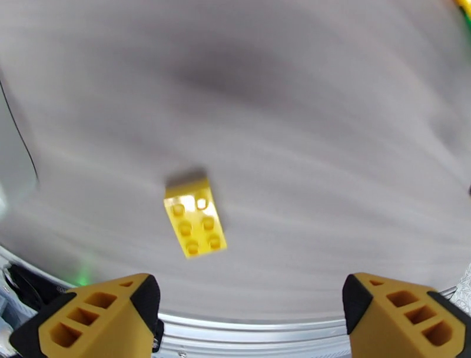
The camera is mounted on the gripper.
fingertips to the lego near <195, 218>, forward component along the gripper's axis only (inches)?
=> 2.7 inches.
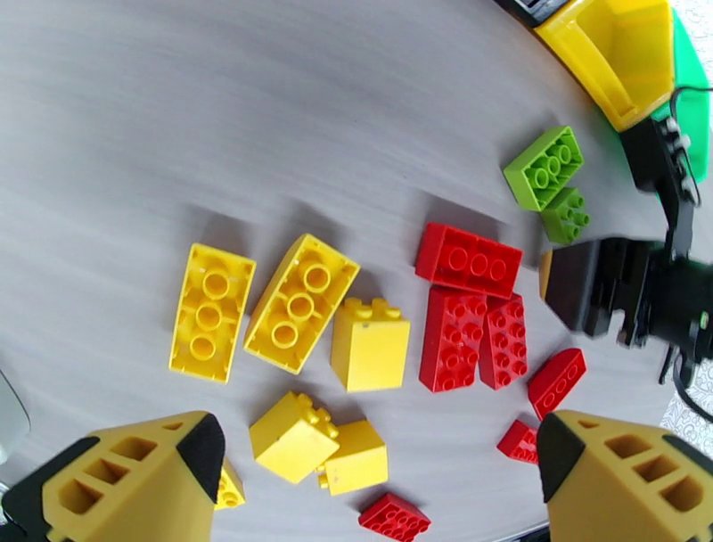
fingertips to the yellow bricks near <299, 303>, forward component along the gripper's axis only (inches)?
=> 3.8 inches.
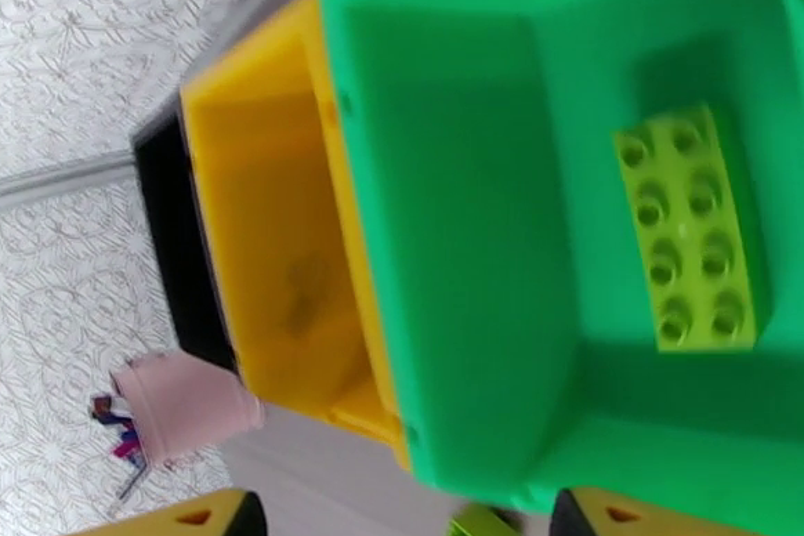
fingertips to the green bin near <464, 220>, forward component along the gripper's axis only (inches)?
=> 3.4 inches.
